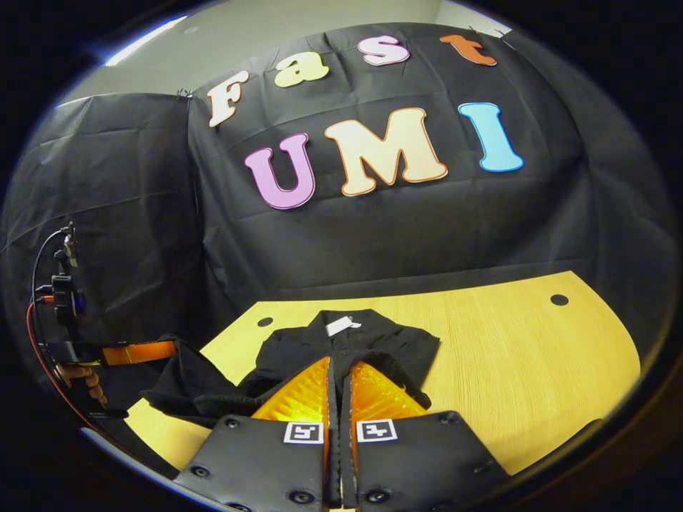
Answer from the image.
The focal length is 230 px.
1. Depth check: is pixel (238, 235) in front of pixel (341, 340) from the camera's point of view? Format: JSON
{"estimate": false}
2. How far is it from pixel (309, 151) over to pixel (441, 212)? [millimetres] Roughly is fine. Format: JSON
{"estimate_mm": 526}
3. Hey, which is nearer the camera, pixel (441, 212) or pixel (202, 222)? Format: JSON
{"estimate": "pixel (441, 212)"}
